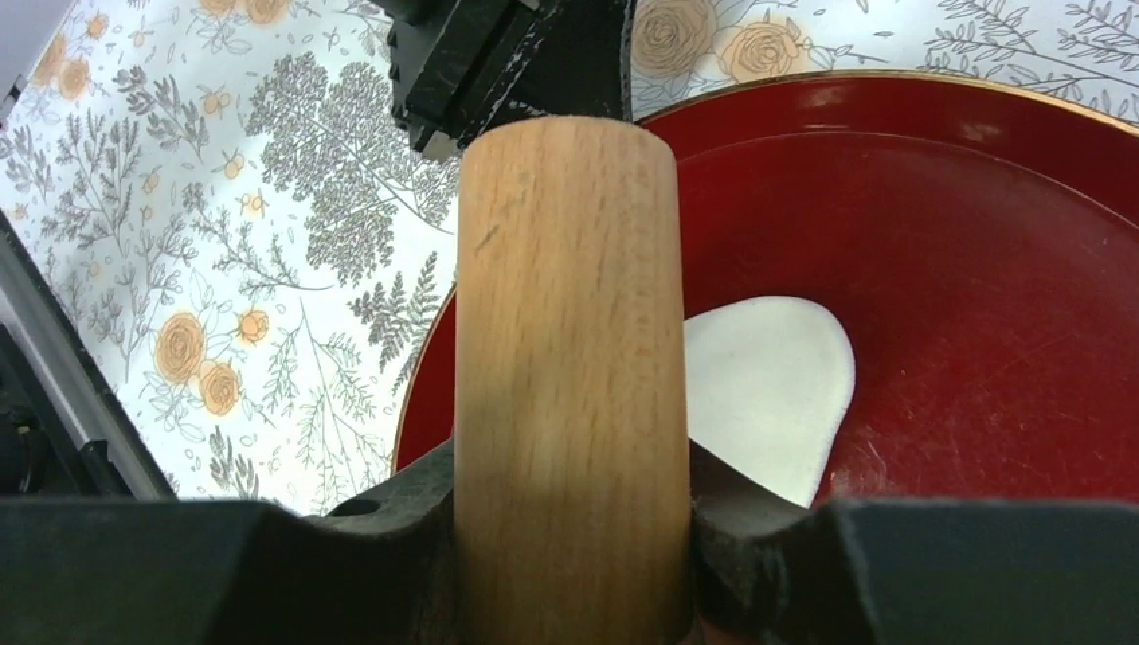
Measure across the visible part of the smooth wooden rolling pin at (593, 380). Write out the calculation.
Physical size ~ 3.4 cm
Endpoints: (457, 384), (684, 379)
Apparent size = sqrt((684 - 457)**2 + (384 - 379)**2) = 227 px
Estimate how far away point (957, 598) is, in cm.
3.1
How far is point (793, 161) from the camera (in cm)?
21.3
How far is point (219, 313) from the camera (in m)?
0.315
